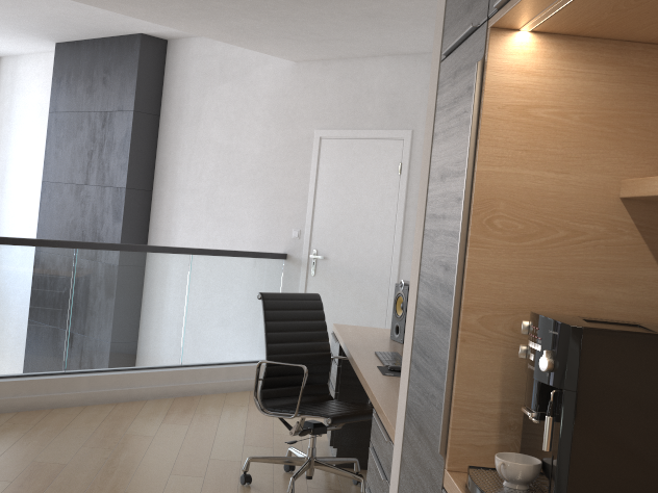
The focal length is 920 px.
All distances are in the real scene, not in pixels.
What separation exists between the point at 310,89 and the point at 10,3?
2.72 metres

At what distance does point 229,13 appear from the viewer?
19.7 ft

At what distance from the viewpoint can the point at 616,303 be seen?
2166mm

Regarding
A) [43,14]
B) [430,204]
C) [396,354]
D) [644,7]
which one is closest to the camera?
[644,7]

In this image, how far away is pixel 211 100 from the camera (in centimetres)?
835

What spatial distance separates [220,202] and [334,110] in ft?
4.90

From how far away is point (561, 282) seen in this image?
2.16 meters

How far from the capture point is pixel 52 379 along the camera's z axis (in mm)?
5986

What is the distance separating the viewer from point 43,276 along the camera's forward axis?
5.97 m

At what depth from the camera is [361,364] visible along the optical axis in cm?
431

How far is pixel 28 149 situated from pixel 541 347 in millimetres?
9472

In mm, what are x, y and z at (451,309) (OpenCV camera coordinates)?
(295, 152, 2261)

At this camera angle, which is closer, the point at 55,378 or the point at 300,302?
the point at 300,302

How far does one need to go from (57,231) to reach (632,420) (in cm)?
828

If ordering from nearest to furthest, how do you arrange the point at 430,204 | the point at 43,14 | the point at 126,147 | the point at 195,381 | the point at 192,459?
1. the point at 430,204
2. the point at 192,459
3. the point at 195,381
4. the point at 43,14
5. the point at 126,147

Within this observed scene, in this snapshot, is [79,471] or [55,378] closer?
[79,471]

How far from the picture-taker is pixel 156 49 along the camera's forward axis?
873 centimetres

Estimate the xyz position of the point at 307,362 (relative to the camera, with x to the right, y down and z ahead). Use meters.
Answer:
(-0.12, 0.62, 4.94)

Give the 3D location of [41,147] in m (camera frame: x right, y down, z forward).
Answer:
(-3.25, -1.12, 10.25)

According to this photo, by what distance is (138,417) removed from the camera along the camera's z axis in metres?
6.01

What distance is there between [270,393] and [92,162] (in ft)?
16.3

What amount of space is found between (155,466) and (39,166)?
243 inches

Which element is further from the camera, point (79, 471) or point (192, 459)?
point (192, 459)
